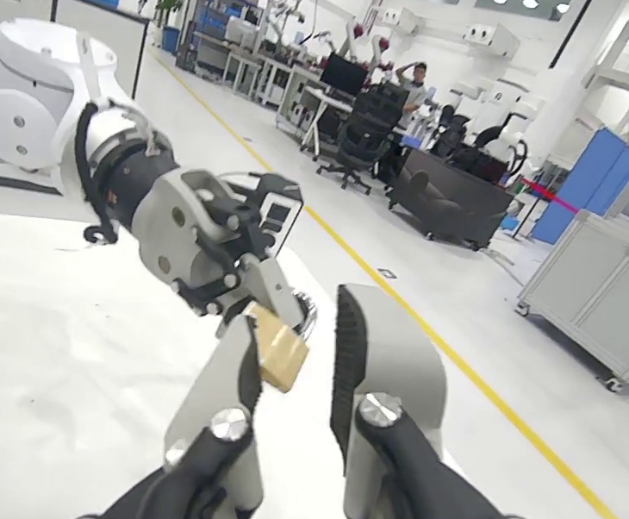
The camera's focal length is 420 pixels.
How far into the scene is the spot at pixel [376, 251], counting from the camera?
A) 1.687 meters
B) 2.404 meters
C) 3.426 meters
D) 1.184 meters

C

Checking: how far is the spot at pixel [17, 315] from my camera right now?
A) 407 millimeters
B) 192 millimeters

A

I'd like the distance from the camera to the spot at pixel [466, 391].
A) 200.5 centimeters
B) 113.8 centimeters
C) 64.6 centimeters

A

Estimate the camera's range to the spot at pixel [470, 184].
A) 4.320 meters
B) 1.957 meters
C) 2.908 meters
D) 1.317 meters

A

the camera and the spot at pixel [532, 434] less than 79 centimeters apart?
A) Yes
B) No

B

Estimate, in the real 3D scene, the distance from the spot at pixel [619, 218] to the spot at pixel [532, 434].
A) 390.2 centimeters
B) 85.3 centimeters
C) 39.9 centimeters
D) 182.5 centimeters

D

